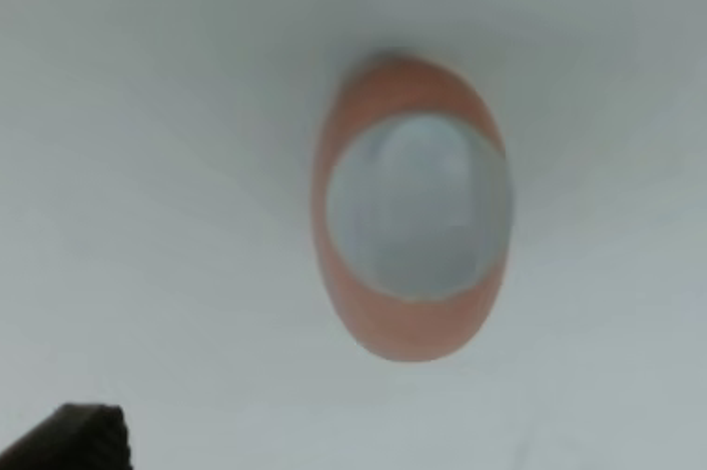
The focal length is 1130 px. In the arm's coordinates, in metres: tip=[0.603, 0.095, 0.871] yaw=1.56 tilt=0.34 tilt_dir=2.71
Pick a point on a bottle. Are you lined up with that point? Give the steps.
Bottle: at (411, 206)
Going straight down, the gripper lands at: (458, 310)
Error right in the picture ≈ -0.007 m
Error up in the picture ≈ 0.018 m
Picture right, in the arm's axes = (cos(yaw), sin(yaw)) = (cos(1.56), sin(1.56)) = (0.011, 1.000)
Picture up, in the arm's axes = (-sin(yaw), cos(yaw)) = (-1.000, 0.011)
Move = error right · picture right + error up · picture up = -0.007 · (0.011, 1.000) + 0.018 · (-1.000, 0.011) = (-0.018, -0.007) m
Goal = tip + move = (0.603, 0.095) + (-0.018, -0.007) = (0.585, 0.088) m
Distance to move = √((-0.018)² + (-0.007)²) = 0.019 m
Lined up (within 0.02 m)? 0.019 < 0.02, so yes
